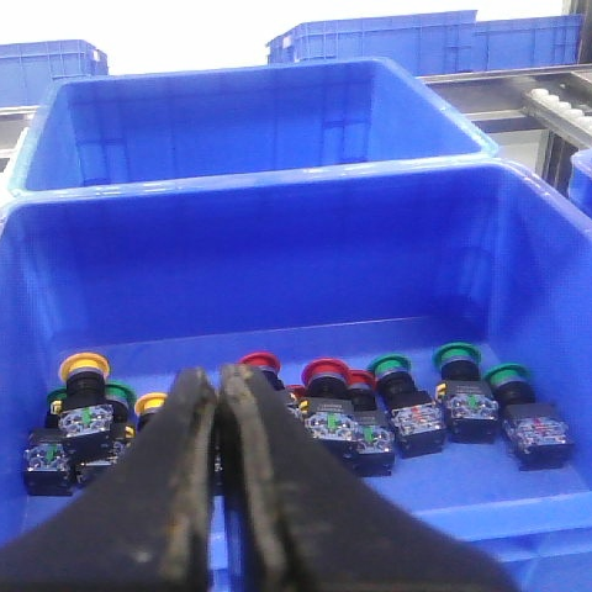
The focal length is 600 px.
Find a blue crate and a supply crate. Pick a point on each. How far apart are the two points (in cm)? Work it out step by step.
Blue crate: at (167, 278), depth ≈ 52.9 cm
Supply crate: at (109, 130), depth ≈ 78.3 cm
Offset in the image plane ≈ 21.0 cm
Depth offset = 78.3 - 52.9 = 25.4 cm
Total distance = sqrt(offset in the image plane^2 + depth offset^2) = sqrt(21.0^2 + 25.4^2) = 33.0 cm
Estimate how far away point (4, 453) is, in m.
0.40
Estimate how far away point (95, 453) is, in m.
0.42
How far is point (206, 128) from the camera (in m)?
0.79
